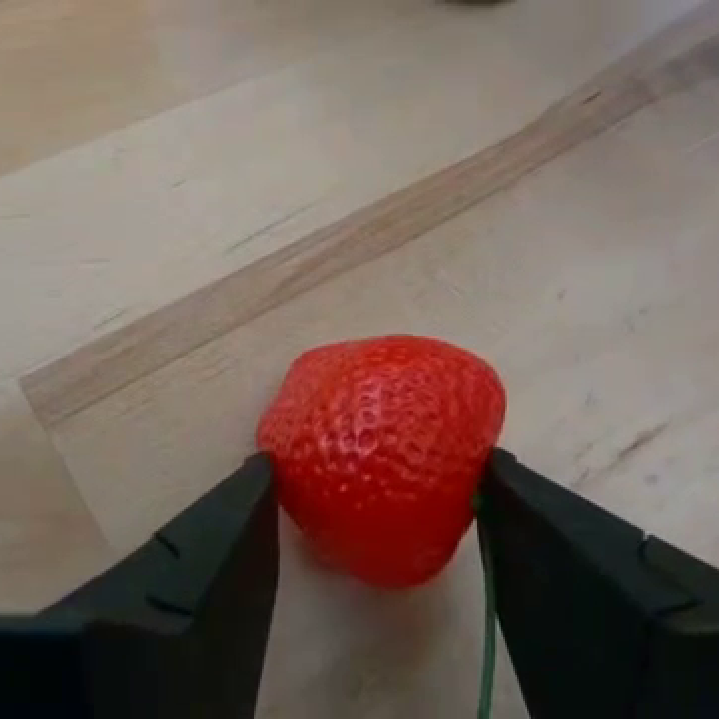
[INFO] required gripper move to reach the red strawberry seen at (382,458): left: 0 centimeters, up: 1 centimeter and back: 1 centimeter
